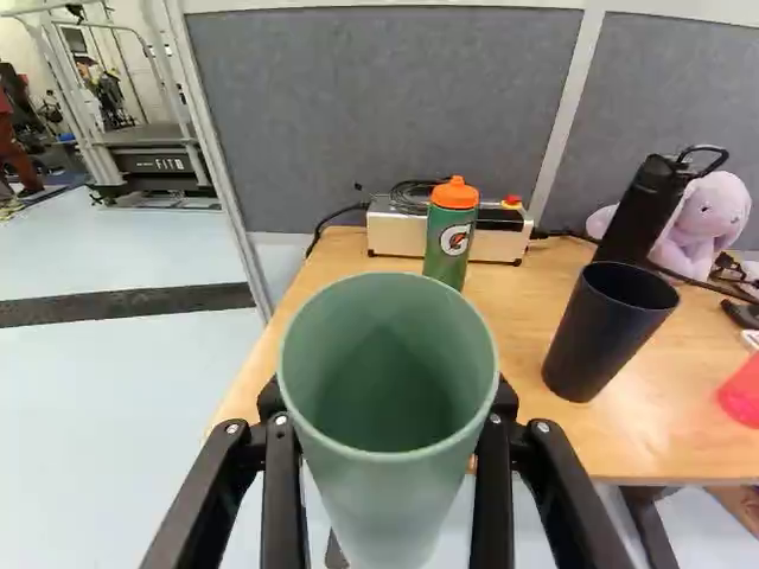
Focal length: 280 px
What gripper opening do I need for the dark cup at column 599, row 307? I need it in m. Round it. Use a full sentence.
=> To fit around the dark cup at column 599, row 307, the fingers should spread 0.09 m.
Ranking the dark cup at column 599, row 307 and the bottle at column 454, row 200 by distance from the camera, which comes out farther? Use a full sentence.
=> Ranking the dark cup at column 599, row 307 and the bottle at column 454, row 200 by depth, the farther comes out as the bottle.
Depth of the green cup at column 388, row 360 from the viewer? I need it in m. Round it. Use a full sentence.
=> Along the camera's viewing axis, the green cup at column 388, row 360 is 0.15 m out.
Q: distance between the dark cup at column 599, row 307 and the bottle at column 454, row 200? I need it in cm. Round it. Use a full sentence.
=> The segment joining the dark cup at column 599, row 307 and the bottle at column 454, row 200 has a length of 22 cm.
